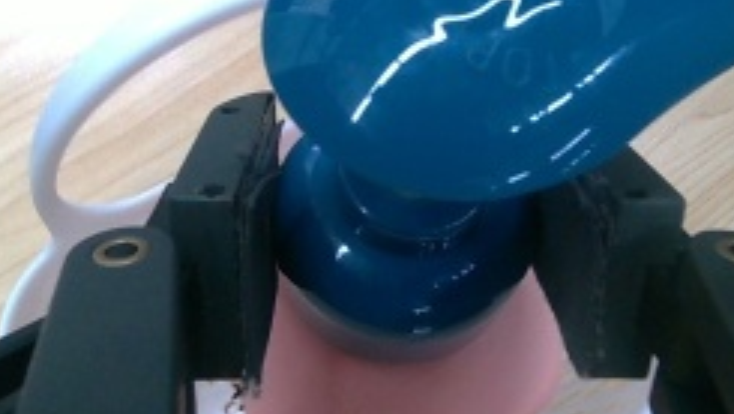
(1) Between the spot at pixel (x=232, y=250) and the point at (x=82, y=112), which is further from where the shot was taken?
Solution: the point at (x=82, y=112)
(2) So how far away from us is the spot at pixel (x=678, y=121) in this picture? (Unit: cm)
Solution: approximately 26.3 centimetres
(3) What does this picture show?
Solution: A black gripper holds a pink bottle with a shiny blue pump top above a light wood-grain surface, with a white looped handle to the left.
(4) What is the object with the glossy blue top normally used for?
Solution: Dispensing liquid, such as soap
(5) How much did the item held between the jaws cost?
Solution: Can't tell from the photo
